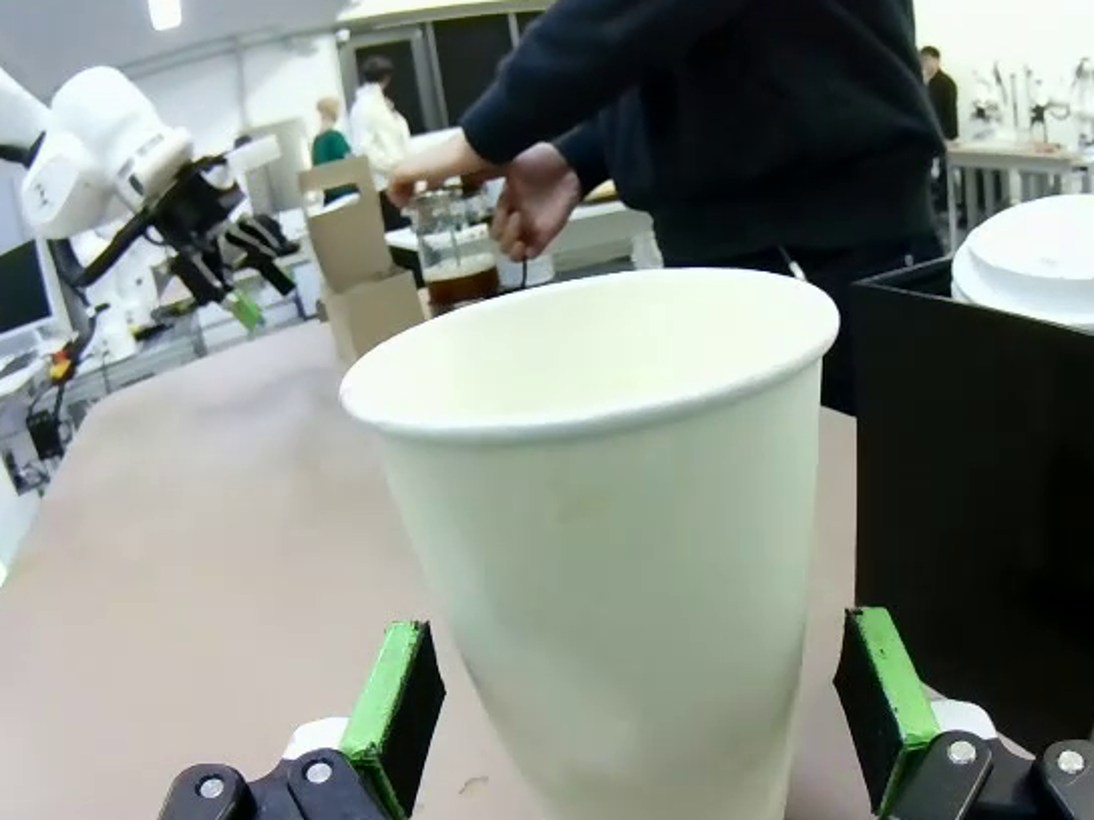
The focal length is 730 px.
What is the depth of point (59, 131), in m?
0.544
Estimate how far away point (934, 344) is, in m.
0.197
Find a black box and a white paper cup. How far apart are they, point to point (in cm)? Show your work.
Black box: at (1012, 495), depth ≈ 18.8 cm
White paper cup: at (610, 555), depth ≈ 9.5 cm
Gap across the image ≈ 11.5 cm
Depth gap = 18.8 - 9.5 = 9.3 cm
Straight-line distance = √(gap across the image² + depth gap²) = √(11.5² + 9.3²) = 14.8 cm
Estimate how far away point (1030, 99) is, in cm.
444.8
